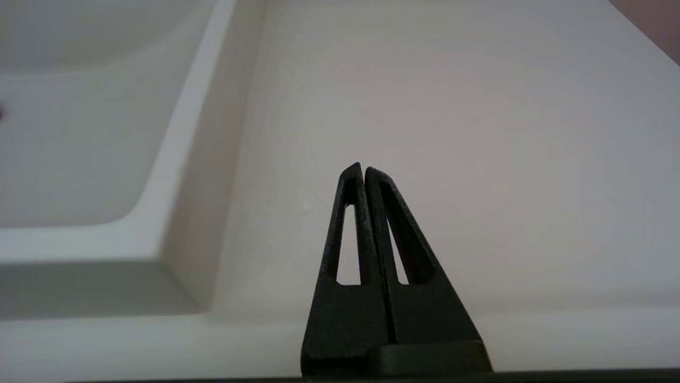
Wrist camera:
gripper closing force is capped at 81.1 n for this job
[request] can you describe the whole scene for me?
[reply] a black gripper with two slotted, tapered fingers points out over a plain white surface. on the left there's a white basin-like shape with a raised rim, and a bit of reddish brown shows in the top right corner.
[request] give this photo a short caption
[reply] black gripper over a white surface
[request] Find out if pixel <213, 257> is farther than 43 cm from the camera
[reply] no
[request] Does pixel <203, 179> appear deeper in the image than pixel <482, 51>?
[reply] no
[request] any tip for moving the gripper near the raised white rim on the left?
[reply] go slowly and avoid bumping it
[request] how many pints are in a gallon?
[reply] 8 pints
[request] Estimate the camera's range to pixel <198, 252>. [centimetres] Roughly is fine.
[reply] 18 cm
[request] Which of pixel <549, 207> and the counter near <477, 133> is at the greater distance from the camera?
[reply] the counter near <477, 133>
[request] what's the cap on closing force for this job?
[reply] the closing force is capped at 81.1 n.
